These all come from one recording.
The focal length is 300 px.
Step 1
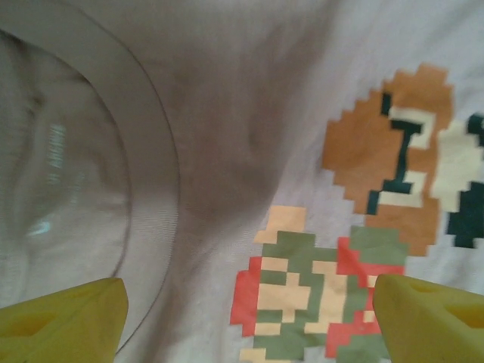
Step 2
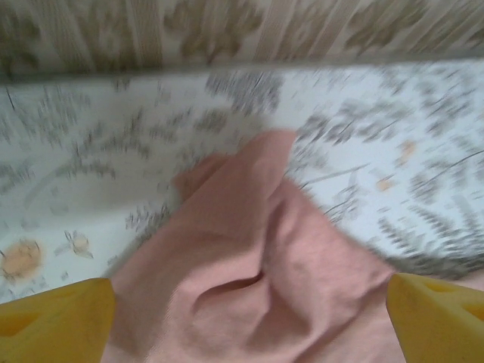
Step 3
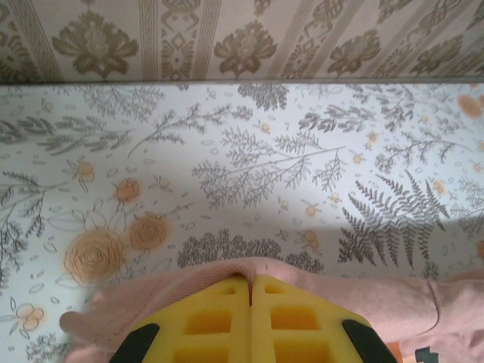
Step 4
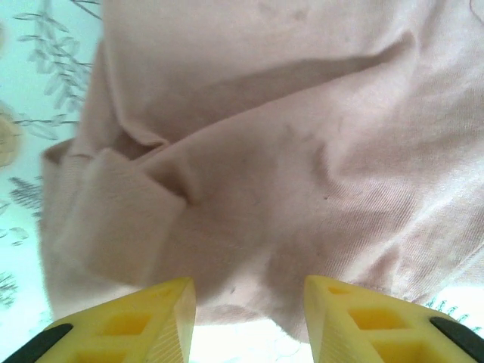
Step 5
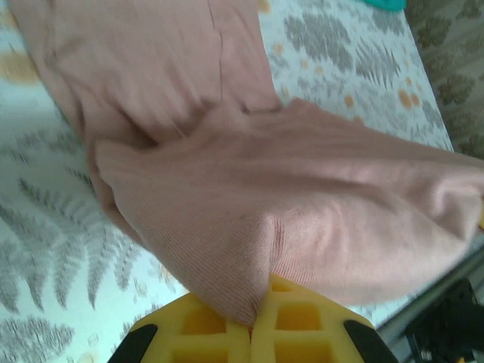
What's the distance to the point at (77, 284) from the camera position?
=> 205 millimetres.
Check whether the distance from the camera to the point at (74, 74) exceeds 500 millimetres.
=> No.
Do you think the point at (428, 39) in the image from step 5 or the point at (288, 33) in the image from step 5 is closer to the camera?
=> The point at (288, 33) in the image from step 5.
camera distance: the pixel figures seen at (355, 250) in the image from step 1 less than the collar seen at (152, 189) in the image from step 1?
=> No.
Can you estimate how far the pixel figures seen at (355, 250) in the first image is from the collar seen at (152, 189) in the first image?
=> 116 millimetres.
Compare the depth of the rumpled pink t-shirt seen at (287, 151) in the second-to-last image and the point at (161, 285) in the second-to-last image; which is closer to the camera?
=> The point at (161, 285) in the second-to-last image.
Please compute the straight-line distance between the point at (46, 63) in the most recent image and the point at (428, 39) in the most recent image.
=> 759 millimetres.
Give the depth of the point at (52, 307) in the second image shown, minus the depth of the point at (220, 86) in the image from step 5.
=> -238 millimetres.
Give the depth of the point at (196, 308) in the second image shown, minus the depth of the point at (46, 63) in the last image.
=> -90 millimetres.
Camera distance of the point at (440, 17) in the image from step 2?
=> 248 millimetres.
